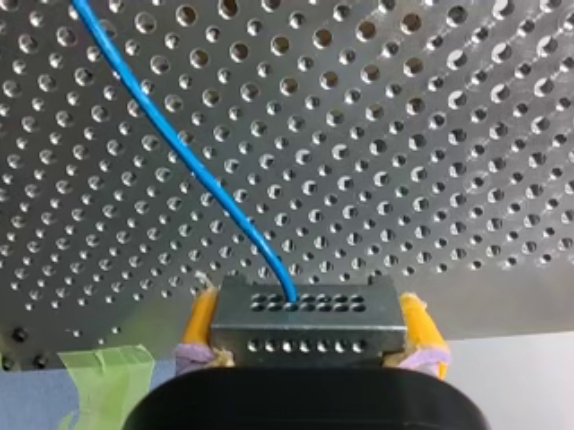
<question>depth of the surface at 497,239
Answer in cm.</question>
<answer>I'd estimate 31.3 centimeters.</answer>
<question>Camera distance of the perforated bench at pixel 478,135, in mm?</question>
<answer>Somewhere near 275 millimeters.</answer>
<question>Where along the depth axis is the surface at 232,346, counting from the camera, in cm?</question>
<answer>11.5 centimeters or so.</answer>
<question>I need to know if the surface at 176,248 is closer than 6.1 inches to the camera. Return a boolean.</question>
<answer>False</answer>
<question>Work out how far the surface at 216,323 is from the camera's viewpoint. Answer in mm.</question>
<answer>Roughly 114 millimeters from the viewpoint.</answer>
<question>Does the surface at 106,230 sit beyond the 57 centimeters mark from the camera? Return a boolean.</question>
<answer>False</answer>
